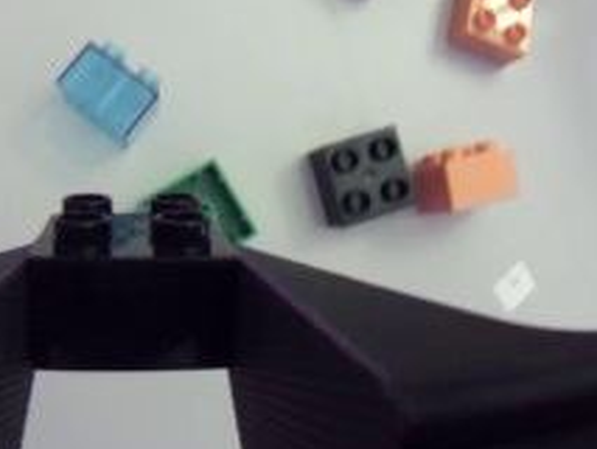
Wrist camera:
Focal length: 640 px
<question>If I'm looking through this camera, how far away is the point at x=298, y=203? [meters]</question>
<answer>0.250m.</answer>
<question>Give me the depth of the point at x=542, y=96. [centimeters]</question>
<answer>27.8cm.</answer>
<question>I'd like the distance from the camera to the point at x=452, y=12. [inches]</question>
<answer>10.5in.</answer>
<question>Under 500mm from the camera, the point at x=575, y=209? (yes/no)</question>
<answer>Yes.</answer>
